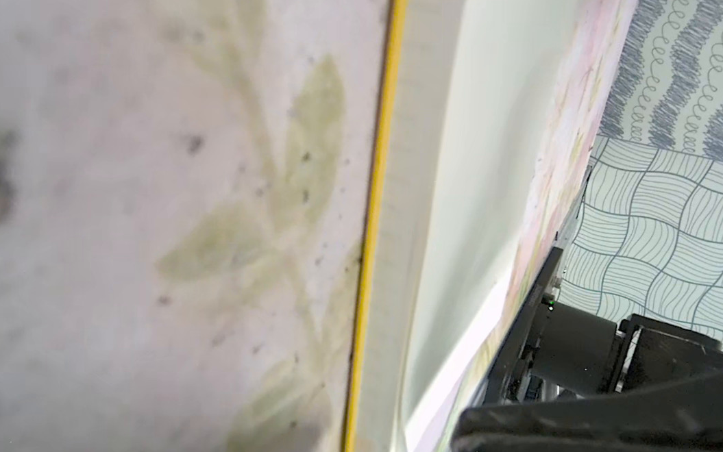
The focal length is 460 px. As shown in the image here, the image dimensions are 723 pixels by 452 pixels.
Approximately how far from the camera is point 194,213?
4.8 centimetres

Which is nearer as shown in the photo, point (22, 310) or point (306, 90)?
point (22, 310)

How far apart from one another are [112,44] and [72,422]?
0.107 feet

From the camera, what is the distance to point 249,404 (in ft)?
0.224

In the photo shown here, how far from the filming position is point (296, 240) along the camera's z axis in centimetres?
6.7

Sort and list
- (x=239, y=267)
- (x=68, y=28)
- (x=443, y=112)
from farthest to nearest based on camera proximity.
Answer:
1. (x=443, y=112)
2. (x=239, y=267)
3. (x=68, y=28)

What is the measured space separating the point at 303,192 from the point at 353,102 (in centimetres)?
1.5

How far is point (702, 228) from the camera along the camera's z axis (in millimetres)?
594

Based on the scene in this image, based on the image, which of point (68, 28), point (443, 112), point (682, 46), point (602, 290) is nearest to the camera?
point (68, 28)

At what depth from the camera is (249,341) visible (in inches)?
2.50

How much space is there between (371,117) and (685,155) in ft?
2.094

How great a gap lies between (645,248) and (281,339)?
68.9 cm

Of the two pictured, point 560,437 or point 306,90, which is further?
point 560,437

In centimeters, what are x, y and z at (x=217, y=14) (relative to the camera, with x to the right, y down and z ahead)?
(-1.4, -1.9, 4.4)

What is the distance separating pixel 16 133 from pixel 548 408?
9.8cm

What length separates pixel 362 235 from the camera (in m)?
0.086

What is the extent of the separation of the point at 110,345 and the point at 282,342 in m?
0.031

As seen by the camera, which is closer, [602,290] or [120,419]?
[120,419]

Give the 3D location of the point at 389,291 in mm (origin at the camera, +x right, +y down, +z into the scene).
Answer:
(5, 12, 92)

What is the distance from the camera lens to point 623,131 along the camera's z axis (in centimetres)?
60.2

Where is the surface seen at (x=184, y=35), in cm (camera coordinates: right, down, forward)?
(-1.6, -1.6, 4.2)

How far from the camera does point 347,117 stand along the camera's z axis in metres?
0.070

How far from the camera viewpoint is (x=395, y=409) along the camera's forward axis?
0.339 feet
